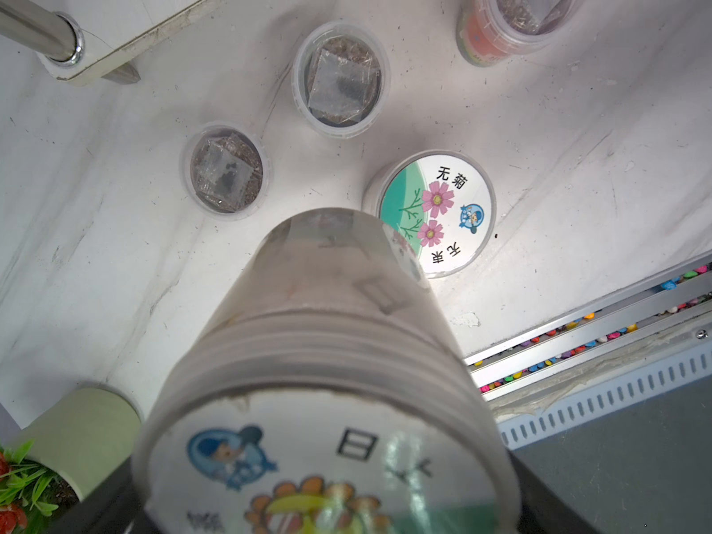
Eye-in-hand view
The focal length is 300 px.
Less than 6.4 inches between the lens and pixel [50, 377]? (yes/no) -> no
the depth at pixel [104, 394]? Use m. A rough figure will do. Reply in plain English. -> The distance from the camera to pixel [104, 394] is 0.30 metres.
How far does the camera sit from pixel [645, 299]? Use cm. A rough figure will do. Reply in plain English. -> The distance between the lens and pixel [645, 299] is 35 centimetres.
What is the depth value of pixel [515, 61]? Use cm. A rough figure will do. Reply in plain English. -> The z-distance from the camera to pixel [515, 61] is 28 centimetres.
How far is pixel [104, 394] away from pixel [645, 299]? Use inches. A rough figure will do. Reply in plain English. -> The distance separating pixel [104, 394] and pixel [645, 299] is roughly 23 inches.
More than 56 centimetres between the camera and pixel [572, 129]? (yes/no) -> no
